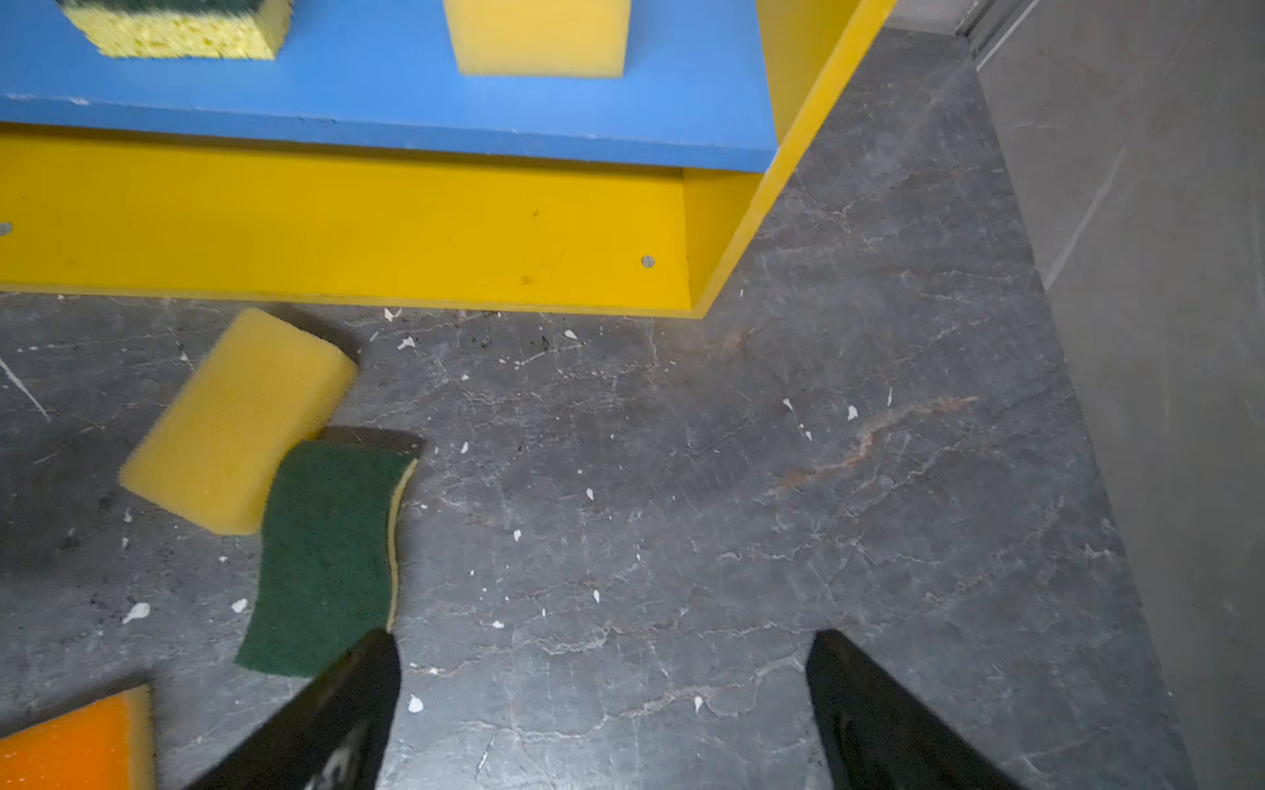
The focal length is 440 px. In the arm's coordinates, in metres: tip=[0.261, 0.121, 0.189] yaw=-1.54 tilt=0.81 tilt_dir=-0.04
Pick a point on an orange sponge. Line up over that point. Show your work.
Orange sponge: pixel (89, 750)
Where the gripper would land: (575, 592)
Offset right in the picture ≈ -0.229 m
Offset up in the picture ≈ -0.062 m
Picture right, in the arm's axes = (cos(yaw), sin(yaw)) = (cos(-1.54), sin(-1.54)) = (0.031, -1.000)
Picture up, in the arm's axes = (-sin(yaw), cos(yaw)) = (1.000, 0.031)
Move = offset right × picture right + offset up × picture up = -0.229 × (0.031, -1.000) + (-0.062) × (1.000, 0.031) = (-0.069, 0.227) m
New position = tip + move = (0.261, 0.121) + (-0.069, 0.227) = (0.192, 0.348) m
Length of the move = √((-0.069)² + 0.227²) = 0.237 m
Already lined up (within 0.02 m)? 0.237 ≥ 0.02, so no
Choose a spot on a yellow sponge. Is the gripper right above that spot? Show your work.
Yellow sponge: pixel (265, 390)
Where the gripper would land: (575, 592)
Offset right in the picture ≈ -0.185 m
Offset up in the picture ≈ 0.106 m
Picture right, in the arm's axes = (cos(yaw), sin(yaw)) = (cos(-1.54), sin(-1.54)) = (0.031, -1.000)
Picture up, in the arm's axes = (-sin(yaw), cos(yaw)) = (1.000, 0.031)
Move = offset right × picture right + offset up × picture up = -0.185 × (0.031, -1.000) + 0.106 × (1.000, 0.031) = (0.100, 0.188) m
New position = tip + move = (0.261, 0.121) + (0.100, 0.188) = (0.361, 0.309) m
Length of the move = √(0.100² + 0.188²) = 0.213 m
Lined up (within 0.02 m)? 0.213 ≥ 0.02, so no
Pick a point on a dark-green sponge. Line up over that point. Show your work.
Dark-green sponge: pixel (327, 566)
Where the gripper would land: (575, 592)
Offset right in the picture ≈ -0.133 m
Offset up in the picture ≈ 0.014 m
Picture right, in the arm's axes = (cos(yaw), sin(yaw)) = (cos(-1.54), sin(-1.54)) = (0.031, -1.000)
Picture up, in the arm's axes = (-sin(yaw), cos(yaw)) = (1.000, 0.031)
Move = offset right × picture right + offset up × picture up = -0.133 × (0.031, -1.000) + 0.014 × (1.000, 0.031) = (0.010, 0.133) m
New position = tip + move = (0.261, 0.121) + (0.010, 0.133) = (0.271, 0.254) m
Length of the move = √(0.010² + 0.133²) = 0.133 m
Already lined up (within 0.02 m)? 0.133 ≥ 0.02, so no
